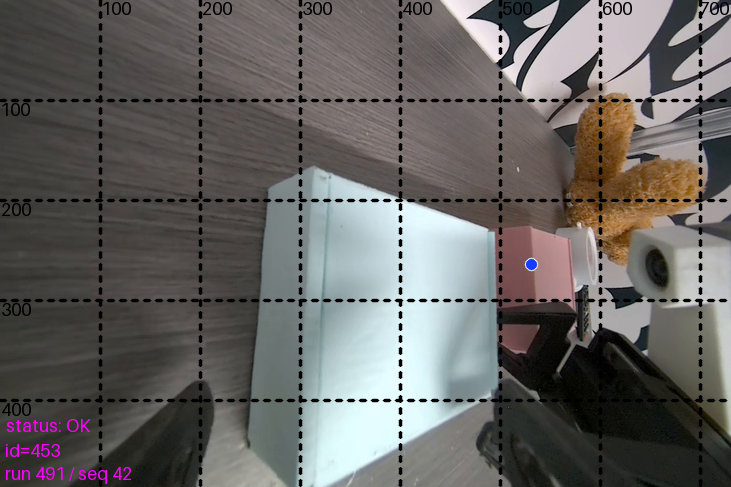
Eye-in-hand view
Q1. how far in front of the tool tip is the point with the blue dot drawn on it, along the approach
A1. Approximately 6.2in.

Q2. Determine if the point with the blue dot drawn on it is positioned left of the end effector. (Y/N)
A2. N.

